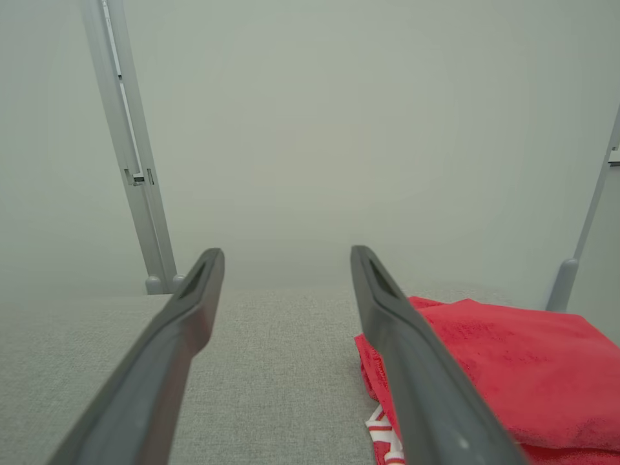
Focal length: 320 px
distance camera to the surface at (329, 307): 424 mm
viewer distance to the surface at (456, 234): 755 mm
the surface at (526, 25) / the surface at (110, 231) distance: 951 mm
